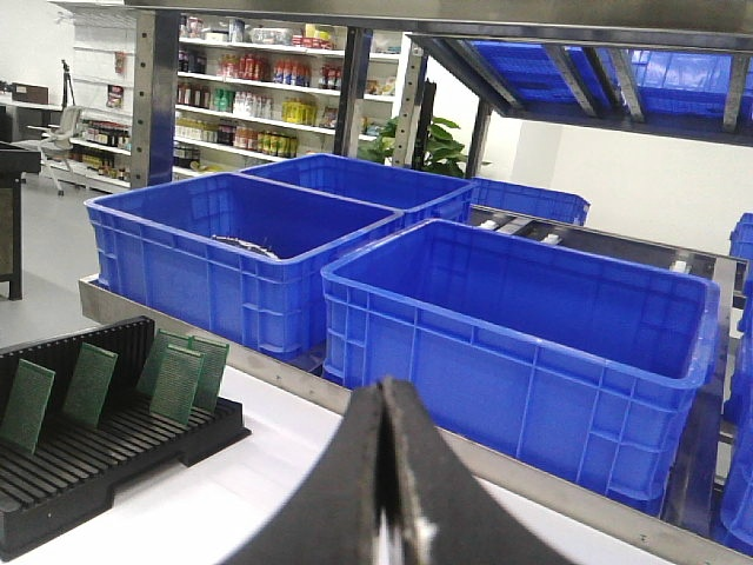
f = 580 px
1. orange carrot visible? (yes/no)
no
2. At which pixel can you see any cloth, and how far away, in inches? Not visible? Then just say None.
None
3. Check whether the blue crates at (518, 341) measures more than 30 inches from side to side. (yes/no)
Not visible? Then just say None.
no
